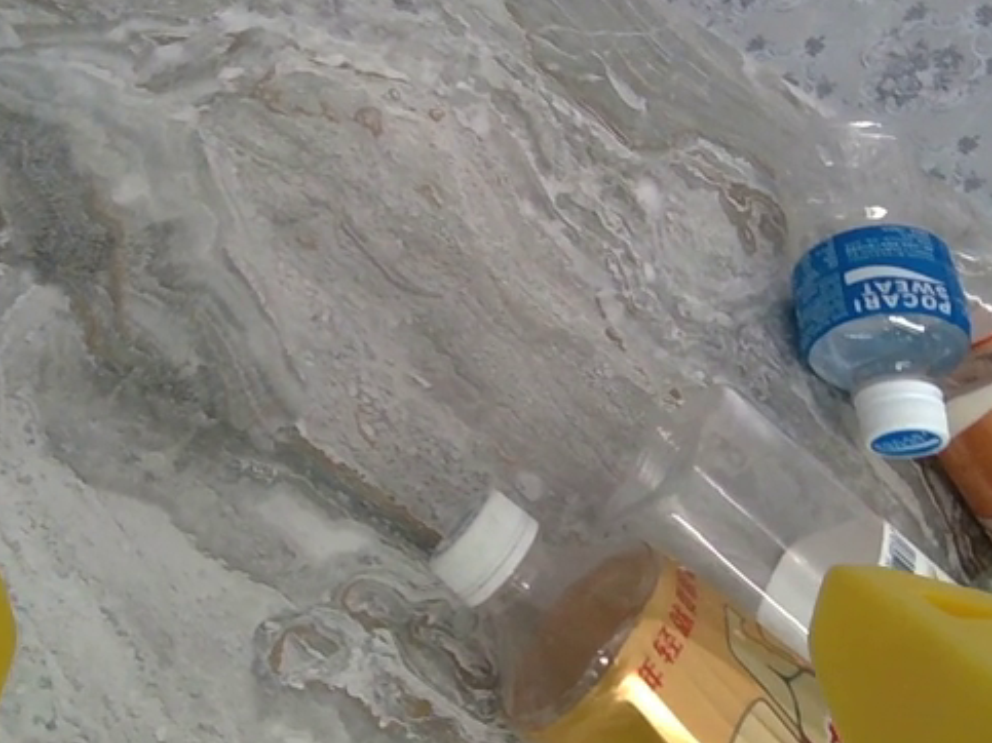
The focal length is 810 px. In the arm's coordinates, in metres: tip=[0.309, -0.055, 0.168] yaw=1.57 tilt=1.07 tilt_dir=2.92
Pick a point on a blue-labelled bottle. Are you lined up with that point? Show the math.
Blue-labelled bottle: pixel (878, 292)
Where the gripper would land, going straight down: (195, 737)
Offset right in the image ≈ 0.241 m
Offset up in the image ≈ 0.163 m
Image right, in the arm's axes = (cos(yaw), sin(yaw)) = (cos(1.57), sin(1.57)) = (0.001, 1.000)
Image up, in the arm's axes = (-sin(yaw), cos(yaw)) = (-1.000, 0.001)
Move = offset right × image right + offset up × image up = 0.241 × (0.001, 1.000) + 0.163 × (-1.000, 0.001) = (-0.163, 0.241) m
New position = tip + move = (0.309, -0.055) + (-0.163, 0.241) = (0.146, 0.186) m
Length of the move = √((-0.163)² + 0.241²) = 0.291 m
Lined up (within 0.02 m)? 0.291 ≥ 0.02, so no
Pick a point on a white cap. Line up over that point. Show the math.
White cap: pixel (481, 555)
Where the gripper would land, going straight down: (195, 737)
Offset right in the image ≈ 0.063 m
Offset up in the image ≈ 0.042 m
Image right, in the arm's axes = (cos(yaw), sin(yaw)) = (cos(1.57), sin(1.57)) = (0.001, 1.000)
Image up, in the arm's axes = (-sin(yaw), cos(yaw)) = (-1.000, 0.001)
Move = offset right × image right + offset up × image up = 0.063 × (0.001, 1.000) + 0.042 × (-1.000, 0.001) = (-0.042, 0.063) m
New position = tip + move = (0.309, -0.055) + (-0.042, 0.063) = (0.267, 0.008) m
Length of the move = √((-0.042)² + 0.063²) = 0.076 m
Lined up before moving (within 0.02 m)? 0.076 ≥ 0.02, so no
